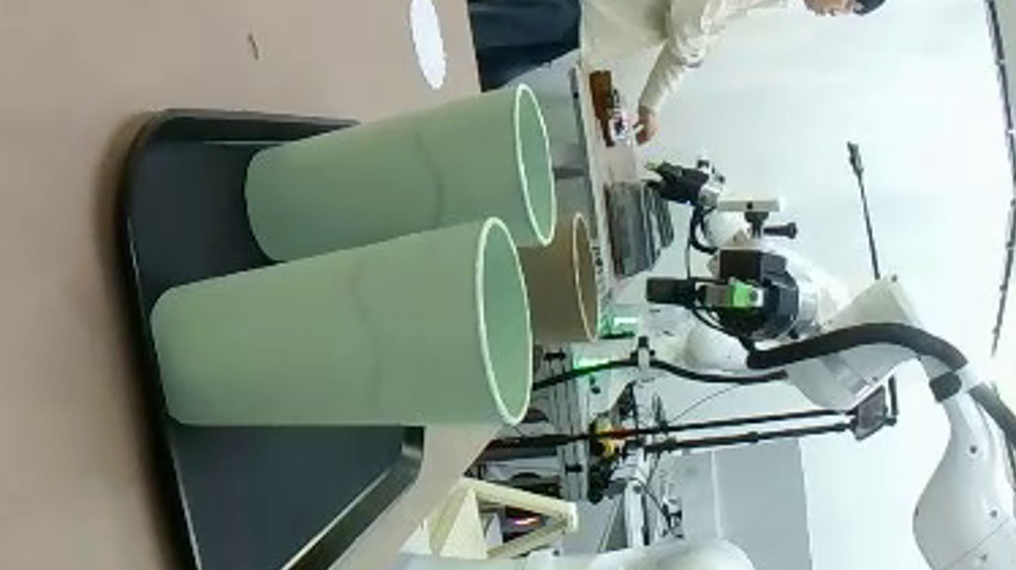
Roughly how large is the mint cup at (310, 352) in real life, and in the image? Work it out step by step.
Real size ≈ 16.3 cm
Edge pixels: (162, 378), (529, 316)
Size in the image = √((529 − 162)² + (378 − 316)²) = 372 px
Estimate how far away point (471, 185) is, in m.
0.460
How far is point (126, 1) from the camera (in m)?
0.430
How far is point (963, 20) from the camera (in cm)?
375.7
